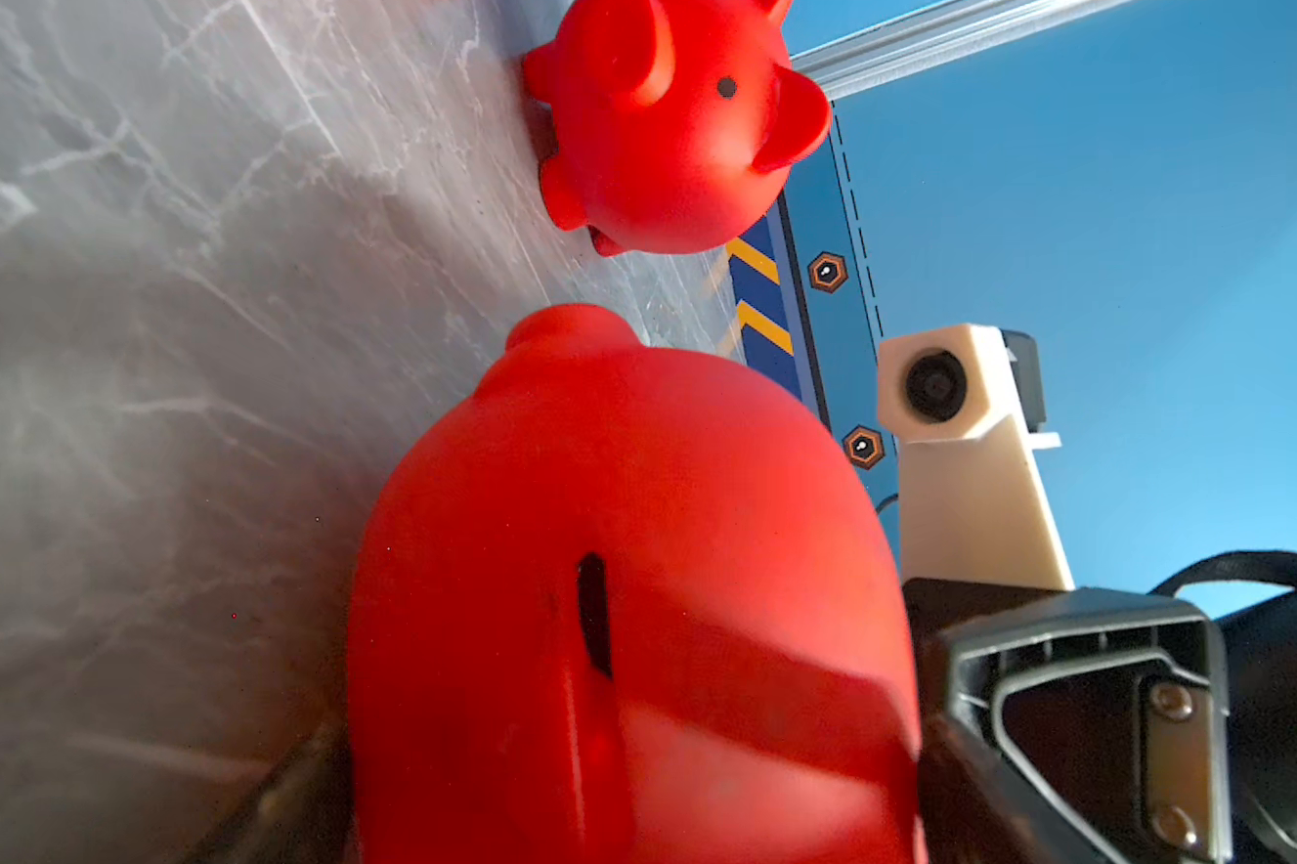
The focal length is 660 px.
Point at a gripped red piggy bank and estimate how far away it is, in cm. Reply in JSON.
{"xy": [683, 107], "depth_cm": 22.3}
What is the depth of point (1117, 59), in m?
0.70
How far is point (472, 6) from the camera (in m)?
0.23
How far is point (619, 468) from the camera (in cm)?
8.5
